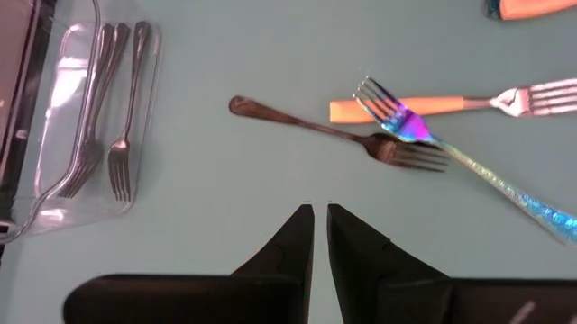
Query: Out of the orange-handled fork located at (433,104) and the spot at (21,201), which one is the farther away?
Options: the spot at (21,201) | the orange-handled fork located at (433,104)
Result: the spot at (21,201)
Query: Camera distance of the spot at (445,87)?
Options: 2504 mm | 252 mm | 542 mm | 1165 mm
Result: 252 mm
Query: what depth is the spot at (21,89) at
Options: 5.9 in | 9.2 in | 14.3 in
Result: 14.3 in
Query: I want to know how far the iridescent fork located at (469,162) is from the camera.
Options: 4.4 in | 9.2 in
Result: 9.2 in
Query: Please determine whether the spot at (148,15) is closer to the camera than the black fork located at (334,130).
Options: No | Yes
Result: No
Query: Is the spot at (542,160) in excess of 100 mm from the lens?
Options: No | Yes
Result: Yes
